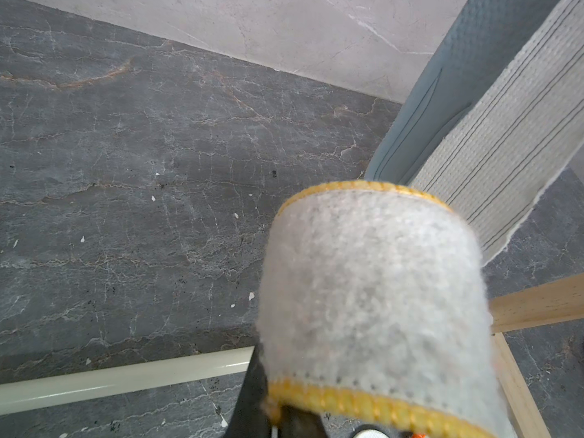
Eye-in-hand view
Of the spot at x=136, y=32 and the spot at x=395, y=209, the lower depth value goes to the spot at x=395, y=209.
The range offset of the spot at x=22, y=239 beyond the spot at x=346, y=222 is 4.4 inches.
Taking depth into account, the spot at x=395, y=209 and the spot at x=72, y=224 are 9.1 inches apart.
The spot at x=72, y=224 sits 7.8 inches from the camera.
